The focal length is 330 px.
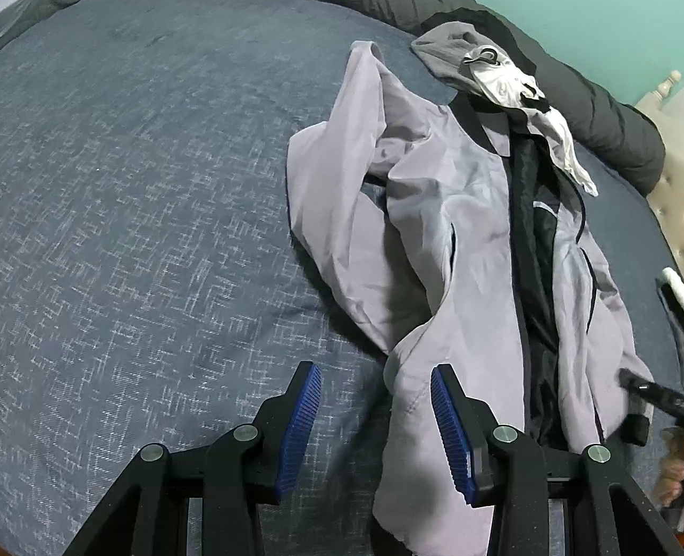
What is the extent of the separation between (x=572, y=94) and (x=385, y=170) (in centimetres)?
87.4

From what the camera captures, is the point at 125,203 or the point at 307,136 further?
the point at 307,136

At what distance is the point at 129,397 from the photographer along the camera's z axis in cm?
16.5

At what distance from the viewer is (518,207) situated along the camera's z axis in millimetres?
386

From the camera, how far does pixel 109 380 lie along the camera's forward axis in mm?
164

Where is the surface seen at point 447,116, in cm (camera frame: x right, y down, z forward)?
(16.2, -25.9, 45.6)

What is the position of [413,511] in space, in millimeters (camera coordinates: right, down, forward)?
(34, 120, 134)

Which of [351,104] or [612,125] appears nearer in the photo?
[351,104]

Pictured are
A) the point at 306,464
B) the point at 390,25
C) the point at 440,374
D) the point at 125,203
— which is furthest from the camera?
the point at 390,25

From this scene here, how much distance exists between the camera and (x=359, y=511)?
18.1 cm

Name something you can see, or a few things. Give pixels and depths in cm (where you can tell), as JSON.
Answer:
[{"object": "jacket", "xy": [480, 239]}, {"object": "white inner tag", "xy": [506, 81], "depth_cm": 51.8}, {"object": "blue patterned bedspread", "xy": [133, 213], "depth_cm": 22.1}]

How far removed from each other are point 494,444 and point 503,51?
0.860 metres

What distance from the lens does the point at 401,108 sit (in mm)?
268

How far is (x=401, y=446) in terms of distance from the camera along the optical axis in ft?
0.482

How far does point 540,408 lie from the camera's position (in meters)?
0.249

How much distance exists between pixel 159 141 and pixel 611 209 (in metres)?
0.959

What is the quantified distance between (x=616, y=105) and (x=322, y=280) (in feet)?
3.878

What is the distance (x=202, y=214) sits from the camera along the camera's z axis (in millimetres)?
247
